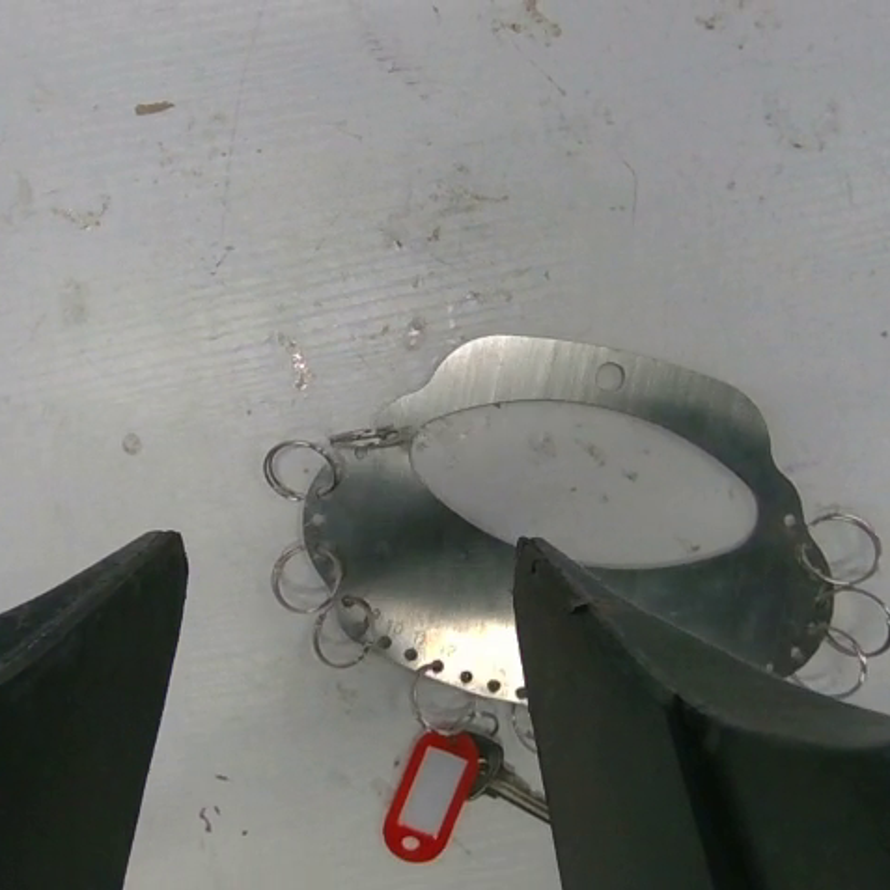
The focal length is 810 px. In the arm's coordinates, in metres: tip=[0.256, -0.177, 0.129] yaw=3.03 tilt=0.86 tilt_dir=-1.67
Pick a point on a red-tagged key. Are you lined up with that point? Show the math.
Red-tagged key: pixel (441, 769)
Going straight down, the gripper lands at: (367, 499)
Gap right in the image ≈ 0.025 m
Gap up in the image ≈ -0.089 m
Image right, in the arm's axes = (cos(yaw), sin(yaw)) = (cos(3.03), sin(3.03)) = (-0.994, 0.111)
Image up, in the arm's axes = (-sin(yaw), cos(yaw)) = (-0.111, -0.994)
Move = gap right * image right + gap up * image up = 0.025 * (-0.994, 0.111) + (-0.089) * (-0.111, -0.994) = (-0.015, 0.091) m
Target = tip + move = (0.256, -0.177) + (-0.015, 0.091) = (0.241, -0.086) m
Distance to move = sqrt((-0.015)^2 + 0.091^2) = 0.092 m
Lined up (within 0.02 m)? 0.092 >= 0.02, so no
